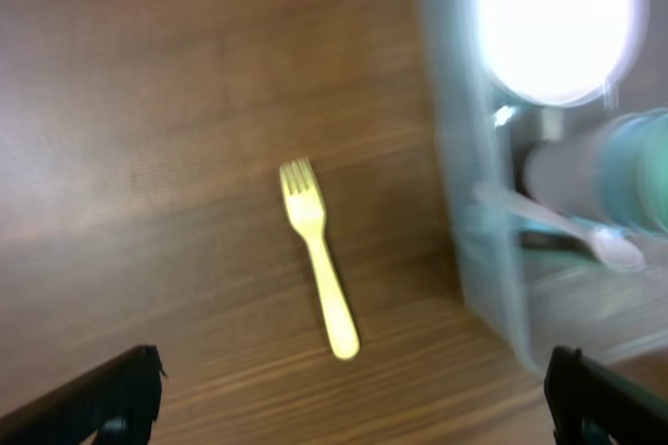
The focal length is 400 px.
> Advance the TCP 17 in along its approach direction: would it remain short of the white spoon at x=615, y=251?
No
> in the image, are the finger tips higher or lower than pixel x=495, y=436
Higher
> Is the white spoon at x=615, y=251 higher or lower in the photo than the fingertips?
Higher
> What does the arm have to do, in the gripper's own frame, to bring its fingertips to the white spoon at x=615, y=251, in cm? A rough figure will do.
Right: 23 cm; down: 11 cm; forward: 24 cm
